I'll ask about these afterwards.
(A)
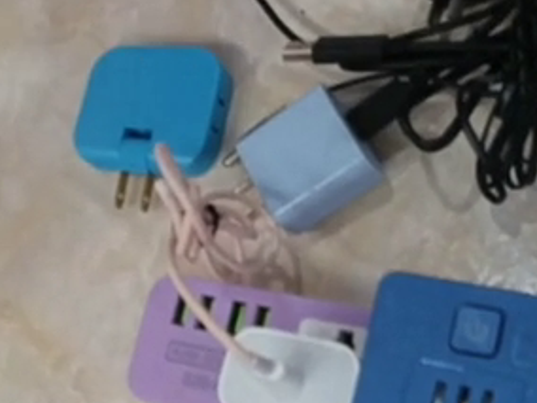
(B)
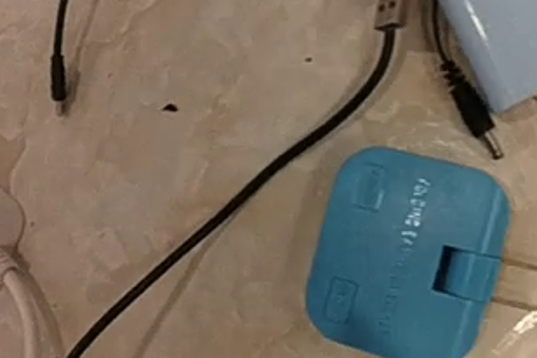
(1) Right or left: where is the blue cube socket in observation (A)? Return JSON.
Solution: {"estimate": "right"}
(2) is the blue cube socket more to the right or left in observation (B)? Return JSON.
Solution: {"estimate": "right"}
